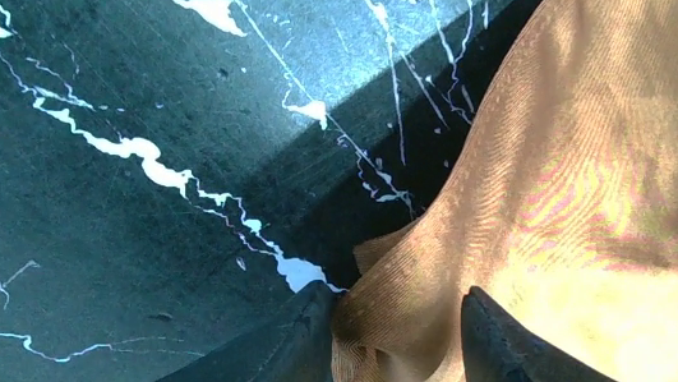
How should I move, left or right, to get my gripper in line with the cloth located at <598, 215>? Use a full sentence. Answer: The cloth located at <598, 215> is positioned to the gripper's right.
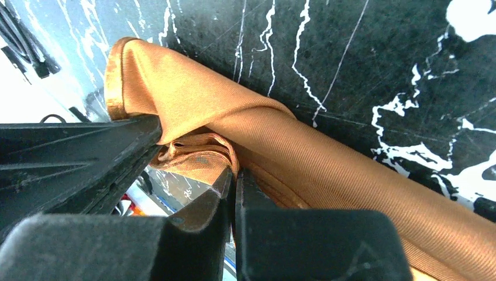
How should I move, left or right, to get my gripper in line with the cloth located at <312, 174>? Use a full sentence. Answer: The cloth located at <312, 174> is positioned to the gripper's right.
